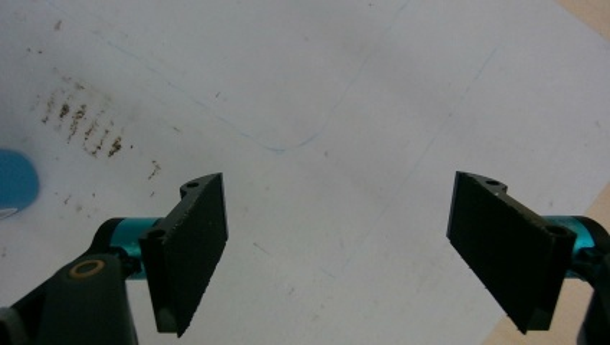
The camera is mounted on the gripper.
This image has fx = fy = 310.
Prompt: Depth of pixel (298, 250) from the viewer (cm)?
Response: Around 23 centimeters.

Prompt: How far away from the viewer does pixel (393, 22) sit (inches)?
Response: Around 9 inches.

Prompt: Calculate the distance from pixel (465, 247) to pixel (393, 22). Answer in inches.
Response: Around 7 inches.

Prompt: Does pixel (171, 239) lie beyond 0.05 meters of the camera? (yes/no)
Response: Yes.

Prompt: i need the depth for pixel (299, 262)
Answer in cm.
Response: Around 24 centimeters.

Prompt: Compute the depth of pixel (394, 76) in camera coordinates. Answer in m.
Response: Around 0.23 meters.

